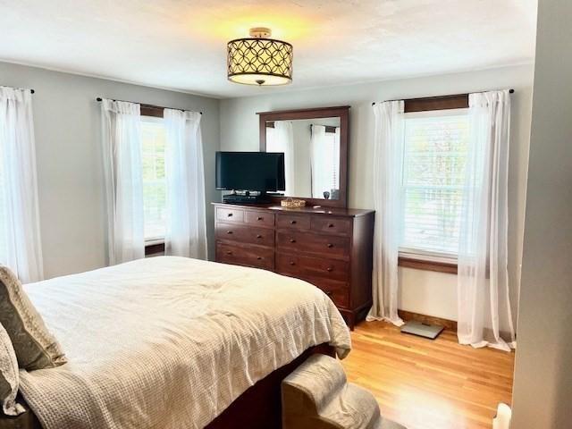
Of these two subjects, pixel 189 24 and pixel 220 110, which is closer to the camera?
pixel 189 24

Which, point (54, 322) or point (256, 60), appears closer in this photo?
point (54, 322)

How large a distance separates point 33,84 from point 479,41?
346cm

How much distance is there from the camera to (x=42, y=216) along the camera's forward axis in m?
3.64

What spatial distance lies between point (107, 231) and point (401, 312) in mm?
2999

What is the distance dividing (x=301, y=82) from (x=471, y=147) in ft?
5.57

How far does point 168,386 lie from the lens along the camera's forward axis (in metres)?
1.57

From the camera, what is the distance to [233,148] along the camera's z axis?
5.22 m

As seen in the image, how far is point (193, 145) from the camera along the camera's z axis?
4809 millimetres

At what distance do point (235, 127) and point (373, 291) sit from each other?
101 inches

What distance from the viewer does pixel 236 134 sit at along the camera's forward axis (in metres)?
5.18

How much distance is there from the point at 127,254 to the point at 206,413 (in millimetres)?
2816

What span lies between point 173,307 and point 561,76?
1.95 m

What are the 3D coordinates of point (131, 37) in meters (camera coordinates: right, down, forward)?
(-0.98, -1.13, 2.69)

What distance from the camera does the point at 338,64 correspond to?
134 inches

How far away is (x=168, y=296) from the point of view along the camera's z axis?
2242mm

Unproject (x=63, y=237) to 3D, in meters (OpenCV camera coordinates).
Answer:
(-2.02, 0.21, 3.81)

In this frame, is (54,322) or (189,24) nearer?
(54,322)

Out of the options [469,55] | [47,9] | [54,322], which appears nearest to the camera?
[54,322]

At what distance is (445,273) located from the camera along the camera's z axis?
3.85 metres

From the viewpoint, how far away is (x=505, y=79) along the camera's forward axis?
3426 millimetres

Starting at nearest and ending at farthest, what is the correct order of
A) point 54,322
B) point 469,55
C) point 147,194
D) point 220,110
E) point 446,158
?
1. point 54,322
2. point 469,55
3. point 446,158
4. point 147,194
5. point 220,110

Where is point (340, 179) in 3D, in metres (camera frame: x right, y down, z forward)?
(0.56, -0.36, 4.32)
